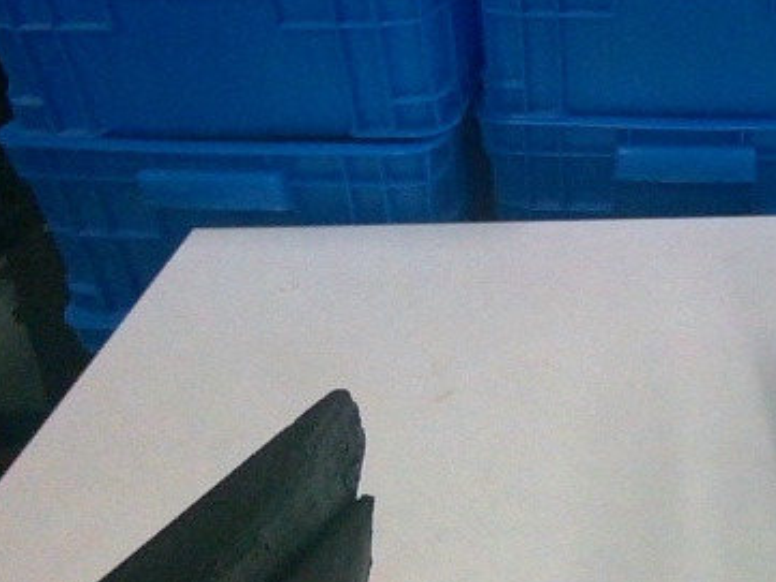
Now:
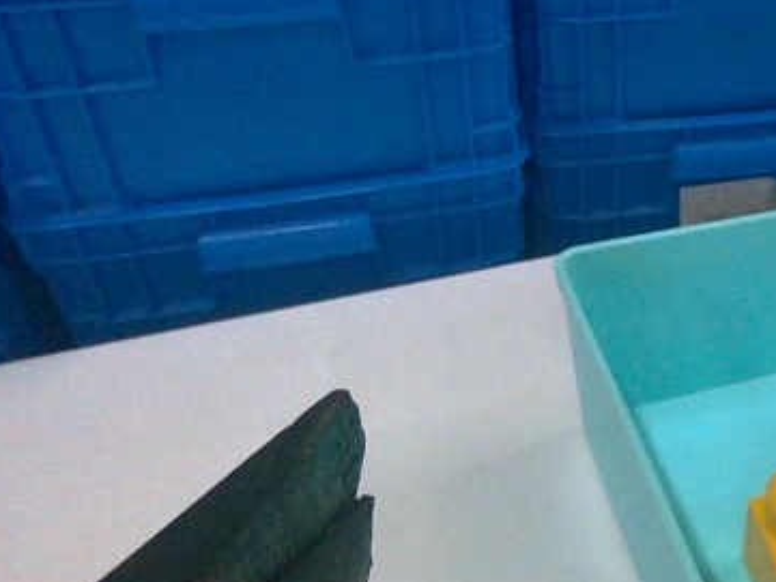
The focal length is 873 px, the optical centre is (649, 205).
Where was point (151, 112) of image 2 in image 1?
[604, 39]
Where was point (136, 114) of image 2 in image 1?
[593, 39]
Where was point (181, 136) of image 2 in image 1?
[622, 62]
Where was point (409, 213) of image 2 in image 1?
out of view
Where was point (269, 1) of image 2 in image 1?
out of view
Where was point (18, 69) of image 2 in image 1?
out of view
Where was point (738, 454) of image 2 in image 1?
out of view
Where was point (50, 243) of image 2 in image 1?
[505, 137]
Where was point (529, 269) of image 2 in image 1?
out of view
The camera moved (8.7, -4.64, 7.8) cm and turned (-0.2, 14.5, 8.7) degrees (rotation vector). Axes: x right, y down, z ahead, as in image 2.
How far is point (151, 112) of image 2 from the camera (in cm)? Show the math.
Same point in image 1: (604, 39)
Lens distortion: small
Corrected for the turn = (604, 39) rotated by (0.2, -14.5, -8.7) degrees = (349, 54)
Parallax in x = 349 - 151 = 198 px
Pixels from centre = 349 - 649 = -300 px
Depth = (focal length * move right - pixels from centre * move ahead) / parallax = (873 * 8.7 - (-300) * 7.8) / 198 = (7595.1 - (-2340)) / 198 = 9935.1 / 198 = 50.2 cm
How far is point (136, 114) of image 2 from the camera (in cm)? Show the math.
Same point in image 1: (593, 39)
Lens distortion: small
Corrected for the turn = (593, 39) rotated by (0.2, -14.5, -8.7) degrees = (336, 55)
Parallax in x = 336 - 136 = 200 px
Pixels from centre = 336 - 649 = -313 px
Depth = (focal length * move right - pixels from centre * move ahead) / parallax = (873 * 8.7 - (-313) * 7.8) / 200 = (7595.1 - (-2441.4)) / 200 = 10036.5 / 200 = 50.2 cm
